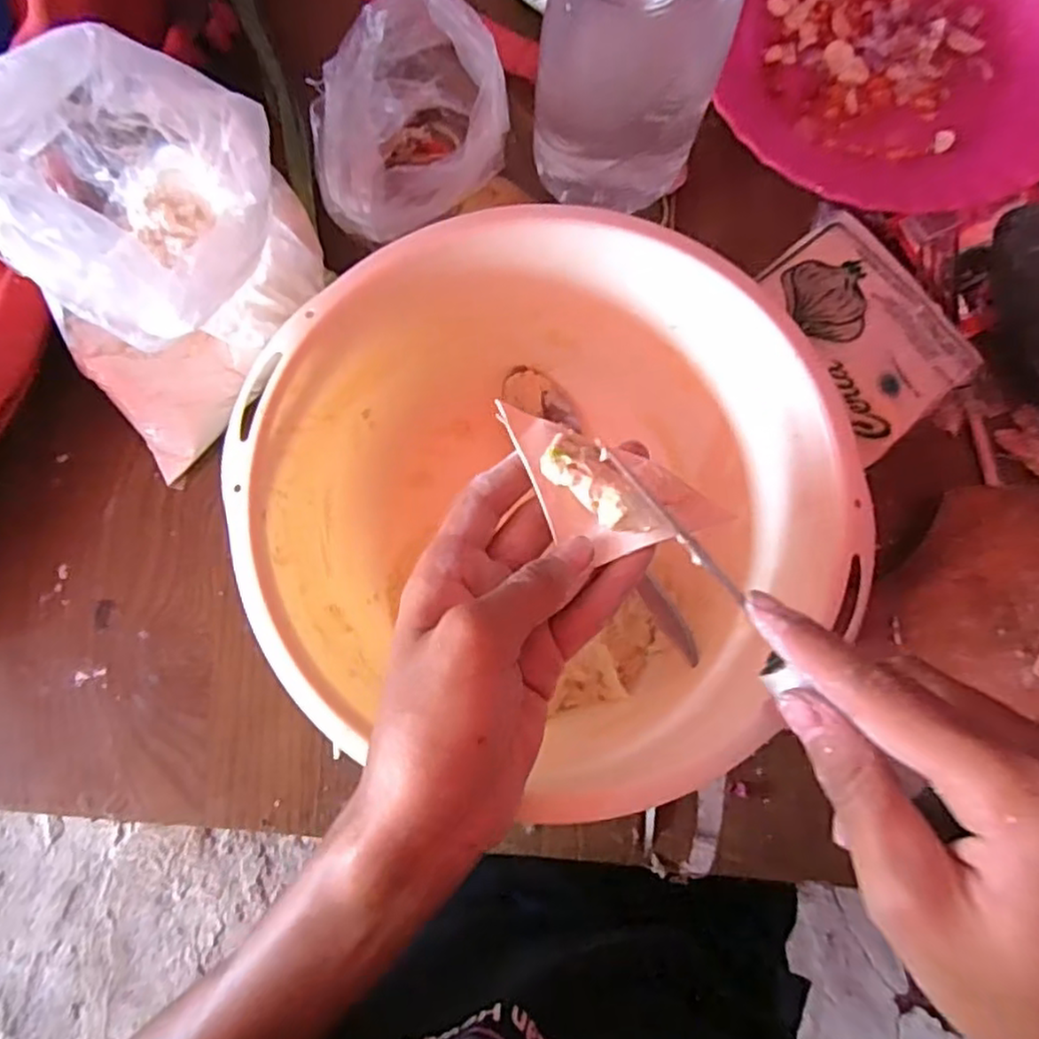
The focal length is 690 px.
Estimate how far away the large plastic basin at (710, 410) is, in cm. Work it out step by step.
Endpoints: (221, 506), (872, 506)
Real size: about 30.4 cm
Apparent size = 872 - 221 = 651 px
Depth = focal length * real size / apparent size = 690 * 30.4 / 651 = 32.2 cm
